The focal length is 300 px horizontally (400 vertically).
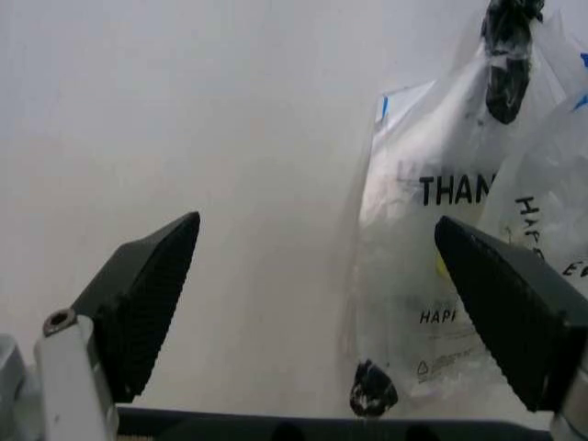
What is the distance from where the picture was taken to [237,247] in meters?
0.490

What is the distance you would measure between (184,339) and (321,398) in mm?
271

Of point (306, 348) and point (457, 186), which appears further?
point (306, 348)

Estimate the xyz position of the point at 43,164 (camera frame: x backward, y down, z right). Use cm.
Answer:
(-45.4, -6.6, -38.1)

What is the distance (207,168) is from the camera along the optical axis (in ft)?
1.495

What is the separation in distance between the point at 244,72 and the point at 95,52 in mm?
209

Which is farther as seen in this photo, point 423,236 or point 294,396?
point 294,396

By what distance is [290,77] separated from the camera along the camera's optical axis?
16.58 inches

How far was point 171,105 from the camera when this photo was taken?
43.1cm

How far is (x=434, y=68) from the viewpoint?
1.365ft

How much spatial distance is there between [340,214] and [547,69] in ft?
1.067

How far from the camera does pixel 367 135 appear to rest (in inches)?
17.42

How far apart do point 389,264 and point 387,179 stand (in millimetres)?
90

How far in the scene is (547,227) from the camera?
0.437 meters

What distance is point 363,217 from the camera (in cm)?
42.4

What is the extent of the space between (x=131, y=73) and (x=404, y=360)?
50.3cm

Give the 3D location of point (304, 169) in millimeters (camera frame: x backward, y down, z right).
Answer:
(-456, -60, 20)

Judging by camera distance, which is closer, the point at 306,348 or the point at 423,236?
the point at 423,236

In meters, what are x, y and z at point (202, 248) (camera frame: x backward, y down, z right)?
(-0.490, 0.032, -0.146)

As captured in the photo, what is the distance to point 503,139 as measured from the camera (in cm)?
40.7

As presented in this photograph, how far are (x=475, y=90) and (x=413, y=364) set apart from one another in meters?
0.302
